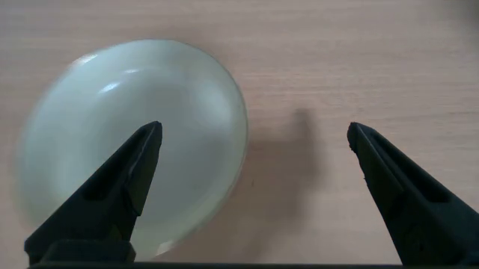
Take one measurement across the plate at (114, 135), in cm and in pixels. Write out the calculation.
Real size ≈ 14.9 cm
Edges: (35, 109), (237, 177)
Apparent size = √((237 - 35)² + (177 - 109)²) = 213 px
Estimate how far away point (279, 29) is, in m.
0.218
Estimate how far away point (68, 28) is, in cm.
23.1
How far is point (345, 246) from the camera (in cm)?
14.2
